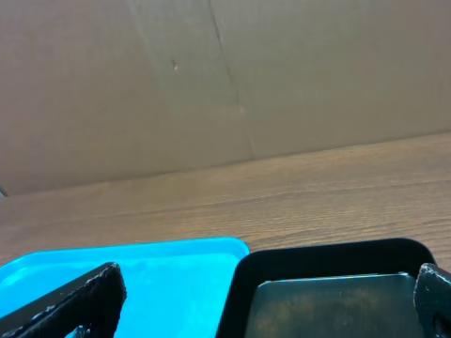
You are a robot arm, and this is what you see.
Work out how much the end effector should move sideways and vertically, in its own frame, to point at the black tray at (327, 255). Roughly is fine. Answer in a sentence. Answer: In the end effector's frame, pointing the fingers straight at the black tray at (327, 255) calls for a shift of 6 centimeters to the right and 14 centimeters down.
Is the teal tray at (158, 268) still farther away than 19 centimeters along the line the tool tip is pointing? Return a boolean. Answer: true
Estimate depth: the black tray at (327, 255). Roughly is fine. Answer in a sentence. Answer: The picture puts the black tray at (327, 255) at a depth of 31 centimeters.
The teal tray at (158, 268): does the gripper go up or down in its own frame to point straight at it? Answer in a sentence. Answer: In the end effector's frame, the vertical direction toward the teal tray at (158, 268) is down.
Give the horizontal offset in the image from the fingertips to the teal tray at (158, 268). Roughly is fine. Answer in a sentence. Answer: The off-center distance of the teal tray at (158, 268) from the gripper centerline is 15 centimeters to the left.
